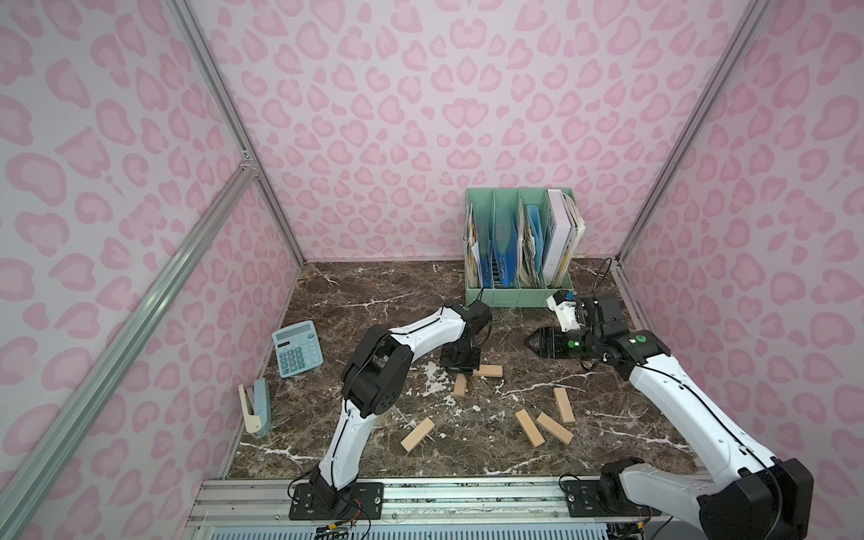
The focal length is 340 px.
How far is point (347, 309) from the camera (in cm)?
109.7
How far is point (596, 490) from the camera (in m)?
0.75
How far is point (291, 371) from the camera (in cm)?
94.6
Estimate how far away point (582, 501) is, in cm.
74.0
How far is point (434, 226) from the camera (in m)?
1.17
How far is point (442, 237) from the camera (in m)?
1.21
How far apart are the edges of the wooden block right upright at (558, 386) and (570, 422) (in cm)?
9.3
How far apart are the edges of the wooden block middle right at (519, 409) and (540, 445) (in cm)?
9.4
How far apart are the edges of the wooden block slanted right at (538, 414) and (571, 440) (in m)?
0.10
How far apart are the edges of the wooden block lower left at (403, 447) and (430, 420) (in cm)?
9.1
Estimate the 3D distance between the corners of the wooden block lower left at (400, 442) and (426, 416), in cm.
8.7
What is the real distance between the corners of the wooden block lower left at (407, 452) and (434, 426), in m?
0.09
